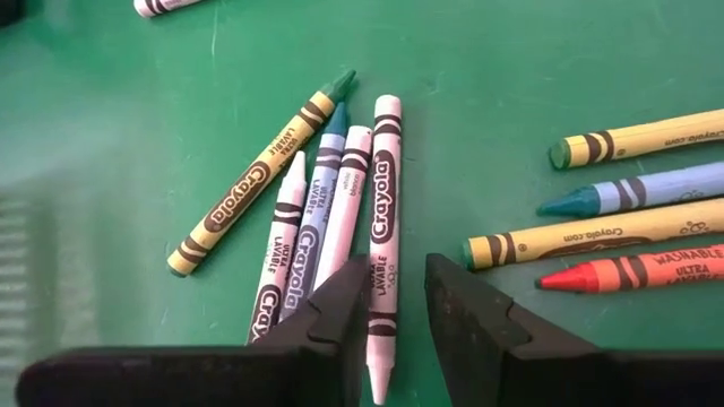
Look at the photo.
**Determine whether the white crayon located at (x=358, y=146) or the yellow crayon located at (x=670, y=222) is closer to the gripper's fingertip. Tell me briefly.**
Pretty sure it's the white crayon.

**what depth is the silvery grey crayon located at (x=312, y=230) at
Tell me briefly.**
11.4 cm, roughly.

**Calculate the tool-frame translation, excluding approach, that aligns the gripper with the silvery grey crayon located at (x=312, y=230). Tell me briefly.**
Go 2.6 cm to the left and 1.0 cm up.

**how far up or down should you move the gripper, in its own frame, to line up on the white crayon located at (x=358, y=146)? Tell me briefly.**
It's 3.3 cm up.

